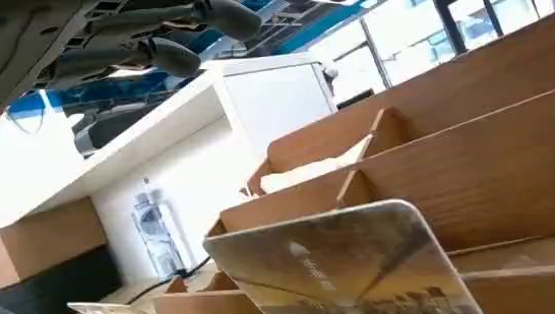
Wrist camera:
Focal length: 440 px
Operator: Find the depth of the surface at (x=453, y=78). Answer in a sentence.
Robot: The picture puts the surface at (x=453, y=78) at a depth of 22.0 cm.
Operator: The surface at (x=453, y=78) from the surface at (x=447, y=100), distance? Answer in a sentence.
Robot: The 3D distance between the surface at (x=453, y=78) and the surface at (x=447, y=100) comes to 1.1 cm.
Operator: What's the z-distance of the surface at (x=486, y=75) from the camera? Answer in a sentence.
Robot: The z-distance from the camera to the surface at (x=486, y=75) is 21.2 cm.
Operator: Give the 3D distance separating the surface at (x=286, y=163) and the surface at (x=486, y=75). Answer in a sentence.
Robot: The surface at (x=486, y=75) lies at a distance from the surface at (x=286, y=163) of about 14.0 cm.
Operator: I want to know how far the surface at (x=294, y=119) is from the surface at (x=538, y=82). Answer in a sentence.
Robot: The 3D distance between the surface at (x=294, y=119) and the surface at (x=538, y=82) comes to 35.9 cm.
Operator: By how much does the camera's distance to the surface at (x=286, y=163) exceed its distance to the surface at (x=538, y=82)? Answer in a sentence.
Robot: The distance from the camera to the surface at (x=286, y=163) exceeds that to the surface at (x=538, y=82) by 10.9 cm.
Operator: For the surface at (x=447, y=100) and the surface at (x=294, y=119), which is farther from the camera? Answer in a sentence.
Robot: In this photo, of the surface at (x=447, y=100) and the surface at (x=294, y=119), the more distant one is the surface at (x=294, y=119).
